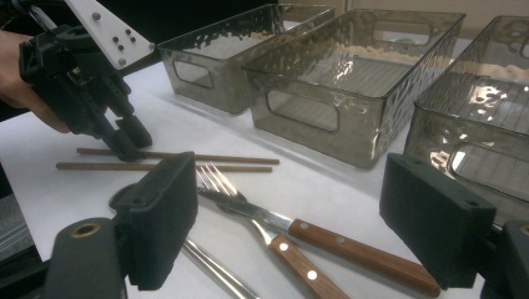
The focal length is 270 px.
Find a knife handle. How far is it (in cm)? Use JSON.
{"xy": [399, 269], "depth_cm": 16.7}
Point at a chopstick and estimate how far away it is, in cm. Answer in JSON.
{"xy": [149, 155], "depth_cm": 31.4}
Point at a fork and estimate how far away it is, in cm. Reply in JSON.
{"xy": [281, 246], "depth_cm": 18.9}
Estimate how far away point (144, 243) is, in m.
0.065
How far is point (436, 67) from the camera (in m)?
0.313
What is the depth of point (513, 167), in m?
0.230
